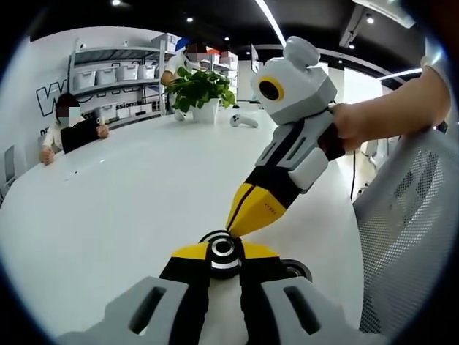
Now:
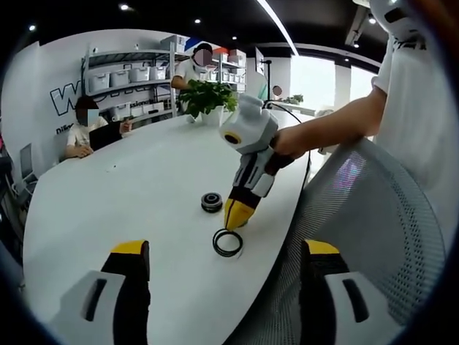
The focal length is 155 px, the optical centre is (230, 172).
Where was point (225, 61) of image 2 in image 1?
[217, 62]
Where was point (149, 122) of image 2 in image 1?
[135, 123]
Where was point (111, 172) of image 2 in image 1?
[72, 180]
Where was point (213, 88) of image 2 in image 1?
[207, 77]
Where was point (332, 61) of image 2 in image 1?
[326, 64]
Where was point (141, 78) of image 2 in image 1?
[129, 77]
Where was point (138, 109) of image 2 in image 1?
[125, 110]
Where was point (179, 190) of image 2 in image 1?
[156, 217]
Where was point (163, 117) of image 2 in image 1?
[150, 118]
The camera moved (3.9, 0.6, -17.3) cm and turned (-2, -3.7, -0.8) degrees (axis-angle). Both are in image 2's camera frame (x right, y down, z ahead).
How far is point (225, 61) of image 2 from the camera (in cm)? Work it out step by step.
Match in image 1: (217, 62)
Lens distortion: too large to triangulate
Depth by eye ≈ 332.6 cm
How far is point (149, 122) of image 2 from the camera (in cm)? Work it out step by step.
Match in image 1: (135, 123)
Lens distortion: too large to triangulate
Depth by eye ≈ 250.7 cm
